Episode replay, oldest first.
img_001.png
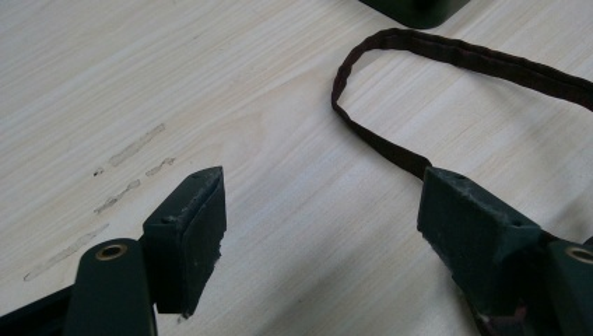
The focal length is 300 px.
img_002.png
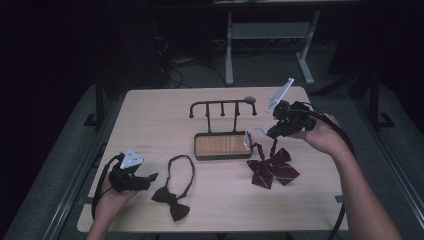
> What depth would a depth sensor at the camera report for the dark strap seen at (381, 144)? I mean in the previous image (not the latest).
About 16.1 centimeters.
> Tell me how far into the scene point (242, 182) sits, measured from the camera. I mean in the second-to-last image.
About 16.5 centimeters.
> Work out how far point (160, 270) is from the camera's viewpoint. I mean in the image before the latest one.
About 7.0 centimeters.
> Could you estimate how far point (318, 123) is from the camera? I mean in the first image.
About 17.6 centimeters.
